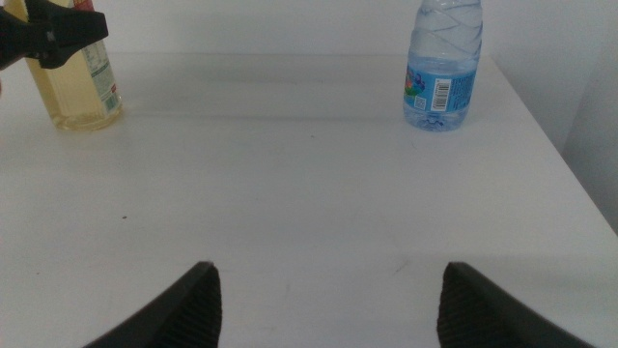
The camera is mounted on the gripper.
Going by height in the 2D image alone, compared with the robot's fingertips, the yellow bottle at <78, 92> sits higher.
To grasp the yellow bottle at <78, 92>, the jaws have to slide left.
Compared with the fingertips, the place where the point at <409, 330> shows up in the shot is lower.
